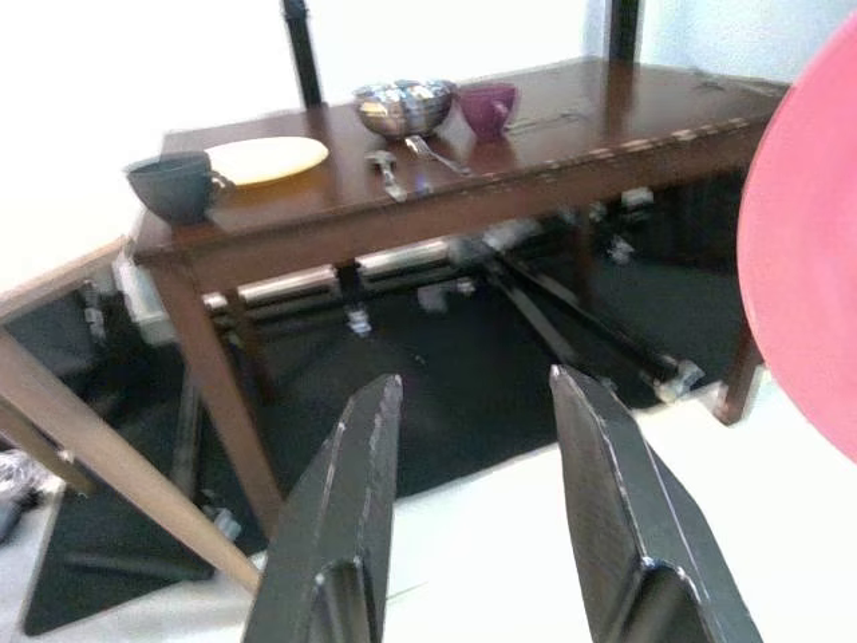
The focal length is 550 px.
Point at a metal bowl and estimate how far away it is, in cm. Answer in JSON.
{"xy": [403, 107], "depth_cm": 80.0}
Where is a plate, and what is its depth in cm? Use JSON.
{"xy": [251, 161], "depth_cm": 80.4}
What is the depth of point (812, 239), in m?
0.23
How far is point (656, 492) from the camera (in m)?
0.07
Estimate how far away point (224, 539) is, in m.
0.77
